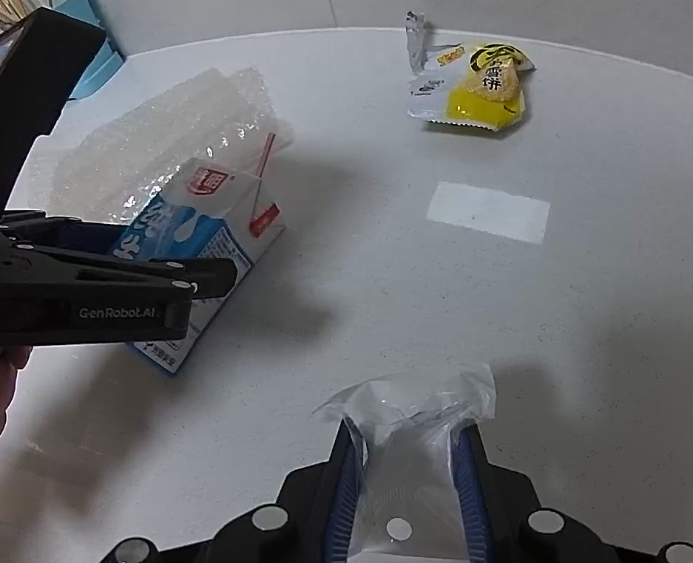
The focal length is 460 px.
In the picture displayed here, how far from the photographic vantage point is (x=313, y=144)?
0.298 metres

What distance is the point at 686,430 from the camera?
0.485ft

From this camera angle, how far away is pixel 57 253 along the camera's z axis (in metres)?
0.139

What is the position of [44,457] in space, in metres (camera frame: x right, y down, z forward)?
(-0.194, 0.102, 0.224)

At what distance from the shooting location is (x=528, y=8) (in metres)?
0.293

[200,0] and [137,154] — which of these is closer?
[137,154]

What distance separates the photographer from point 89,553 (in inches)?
7.28

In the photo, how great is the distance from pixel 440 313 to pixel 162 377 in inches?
5.90

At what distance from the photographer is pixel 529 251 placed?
0.704 ft

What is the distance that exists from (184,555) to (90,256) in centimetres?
11.9

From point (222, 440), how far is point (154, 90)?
38.3 cm

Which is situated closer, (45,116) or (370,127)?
(45,116)

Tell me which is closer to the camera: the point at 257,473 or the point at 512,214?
the point at 257,473

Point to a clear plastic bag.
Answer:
(416,411)

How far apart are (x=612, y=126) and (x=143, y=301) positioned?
0.283 m

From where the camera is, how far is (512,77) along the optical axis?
0.253 meters

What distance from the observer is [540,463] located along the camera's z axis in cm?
16.1

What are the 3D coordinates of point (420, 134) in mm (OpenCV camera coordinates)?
(45, -95, 278)
